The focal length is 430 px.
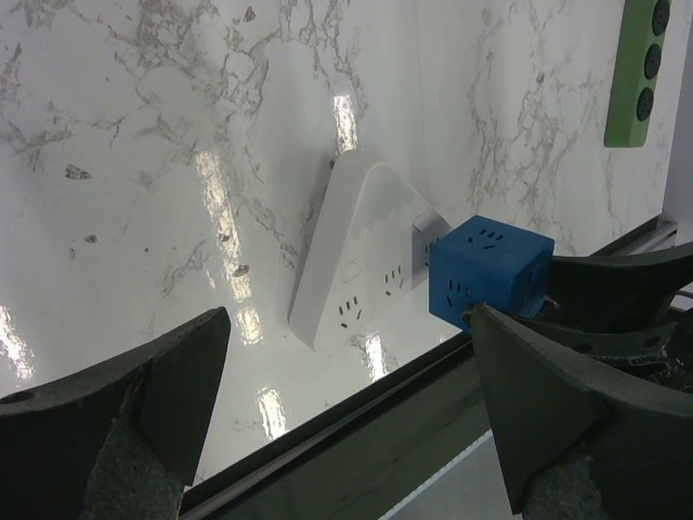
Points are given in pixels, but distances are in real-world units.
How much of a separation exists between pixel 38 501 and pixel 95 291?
187 millimetres

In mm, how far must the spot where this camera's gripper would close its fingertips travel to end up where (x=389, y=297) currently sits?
165

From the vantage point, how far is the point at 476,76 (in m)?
0.35

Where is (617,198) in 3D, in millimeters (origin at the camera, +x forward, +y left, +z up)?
(566, -357, 84)

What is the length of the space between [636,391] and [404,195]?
22.0 centimetres

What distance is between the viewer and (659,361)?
0.17 metres

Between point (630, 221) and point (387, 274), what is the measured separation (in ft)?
1.61

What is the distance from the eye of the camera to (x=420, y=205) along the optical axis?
29.9 cm

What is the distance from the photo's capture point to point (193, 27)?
0.22 metres

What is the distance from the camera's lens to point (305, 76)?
0.27 meters

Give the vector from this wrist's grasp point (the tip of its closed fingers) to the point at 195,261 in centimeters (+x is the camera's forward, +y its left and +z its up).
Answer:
(10.4, 9.2, 1.8)

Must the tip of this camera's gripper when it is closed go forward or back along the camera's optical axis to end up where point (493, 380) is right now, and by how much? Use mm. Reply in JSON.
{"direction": "back", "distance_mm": 24}

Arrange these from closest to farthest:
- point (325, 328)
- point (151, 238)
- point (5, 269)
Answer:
point (5, 269)
point (151, 238)
point (325, 328)

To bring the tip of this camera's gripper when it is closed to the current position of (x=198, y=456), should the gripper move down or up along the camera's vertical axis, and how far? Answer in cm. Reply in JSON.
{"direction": "down", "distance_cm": 3.7}

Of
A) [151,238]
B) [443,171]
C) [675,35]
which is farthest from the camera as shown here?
[675,35]

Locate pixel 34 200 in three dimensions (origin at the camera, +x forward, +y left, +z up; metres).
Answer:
(0.201, 0.153, 0.029)

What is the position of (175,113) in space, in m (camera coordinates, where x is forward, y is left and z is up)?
(0.228, 0.096, 0.080)

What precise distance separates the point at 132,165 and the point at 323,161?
118 mm

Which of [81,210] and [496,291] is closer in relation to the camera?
[81,210]

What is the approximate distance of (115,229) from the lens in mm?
224

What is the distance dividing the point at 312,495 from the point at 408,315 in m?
0.17

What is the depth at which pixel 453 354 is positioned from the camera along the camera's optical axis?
43.8 cm

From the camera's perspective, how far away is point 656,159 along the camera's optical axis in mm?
610

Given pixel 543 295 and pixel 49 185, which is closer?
pixel 49 185

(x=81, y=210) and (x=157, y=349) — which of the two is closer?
(x=157, y=349)

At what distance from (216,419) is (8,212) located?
0.17m

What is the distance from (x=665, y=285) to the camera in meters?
0.24
